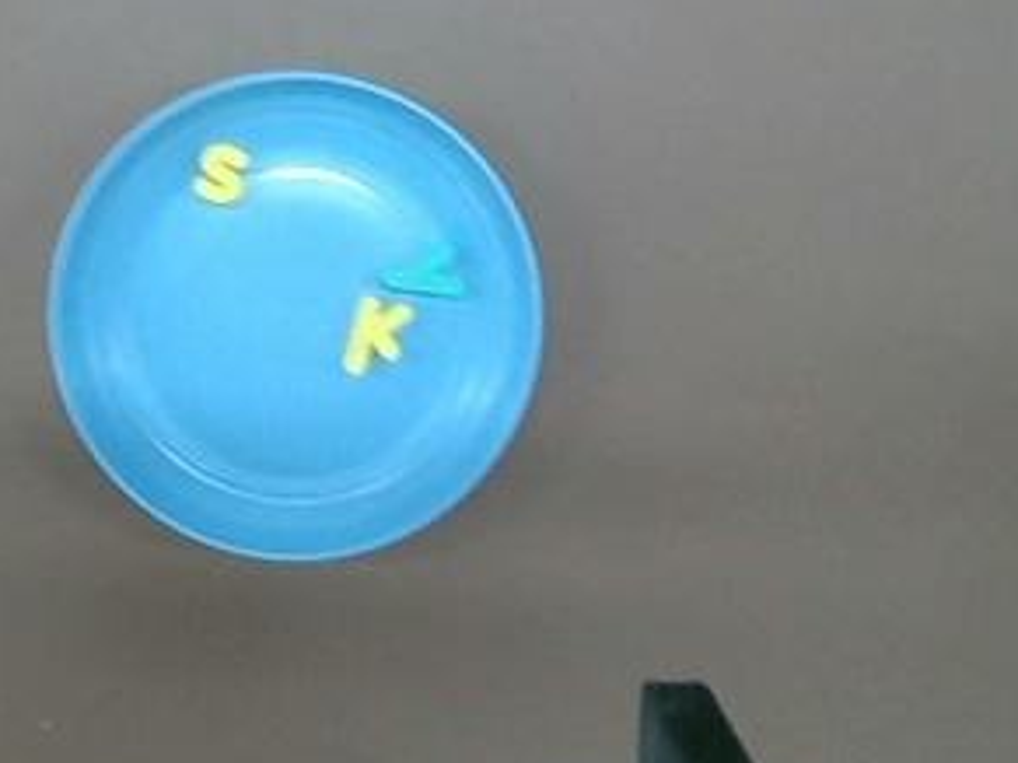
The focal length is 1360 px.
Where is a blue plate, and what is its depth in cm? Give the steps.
Position in the image: (299, 288)
Endpoints: (50, 316), (540, 316)
Size in pixels = 540 − 50 = 490 px
Actual size ≈ 19.7 cm
Distance = focal length × actual size / size in pixels = 1360 × 19.7 / 490 = 54.7 cm
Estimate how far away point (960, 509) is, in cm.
57.7
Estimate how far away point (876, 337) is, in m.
0.574
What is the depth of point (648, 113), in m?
0.569
